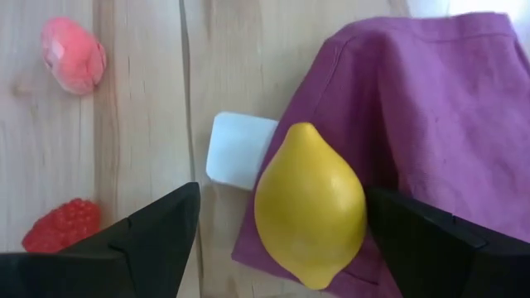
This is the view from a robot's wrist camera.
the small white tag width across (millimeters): 27
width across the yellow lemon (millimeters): 46
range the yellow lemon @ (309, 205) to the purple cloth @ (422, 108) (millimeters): 57
